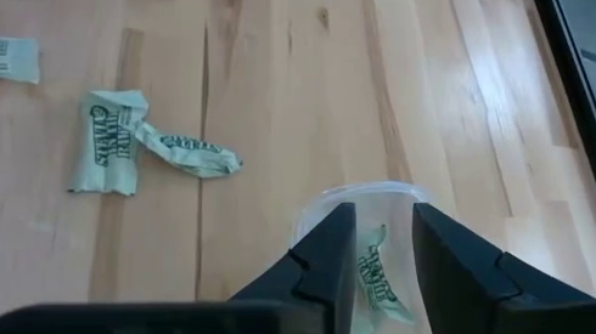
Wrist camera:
> How far should the end effector advance along its axis to be level with the pale green sweetener packet at (1, 56)?
[A] 2.3 inches [B] 3.6 inches
[B]
> Left or right: where is the pale green sweetener packet at (1, 56) relative to the jaws?
[A] left [B] right
[A]
> Tell me whether the pale green sweetener packet at (1, 56) is above or below the gripper axis in the wrist view, and how far.
[A] up by 1.4 inches [B] down by 1.4 inches
[A]
